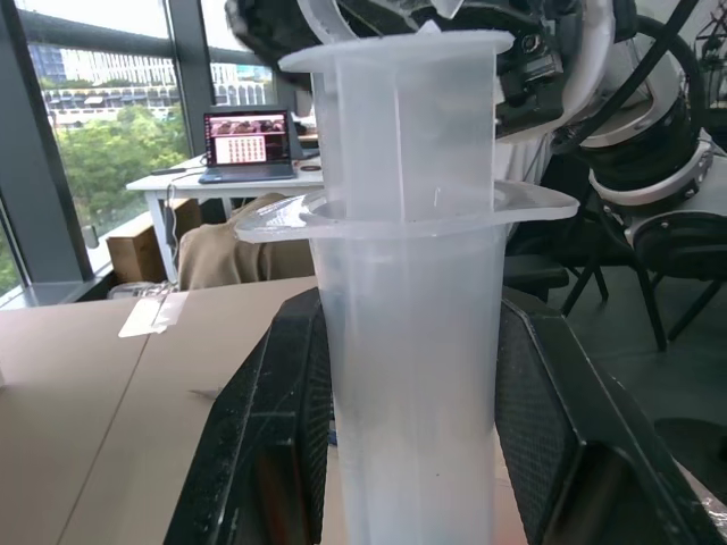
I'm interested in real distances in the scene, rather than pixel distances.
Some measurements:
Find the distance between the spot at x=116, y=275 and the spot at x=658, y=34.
It's about 126.7 centimeters.
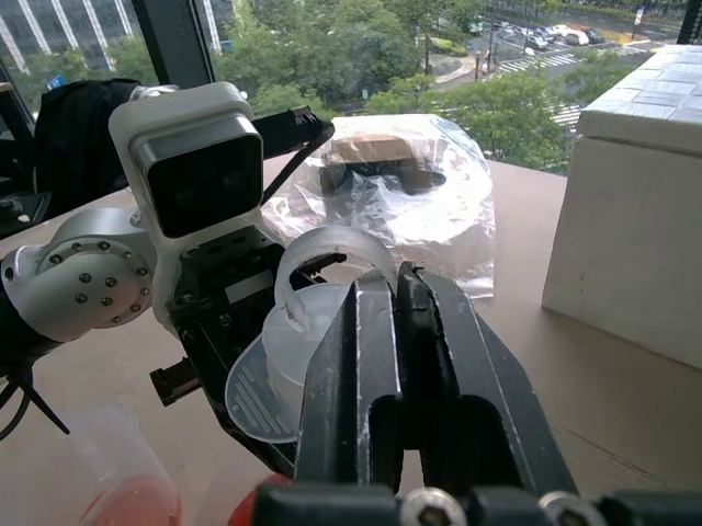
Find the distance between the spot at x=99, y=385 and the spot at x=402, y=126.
It's about 39.6 centimeters.
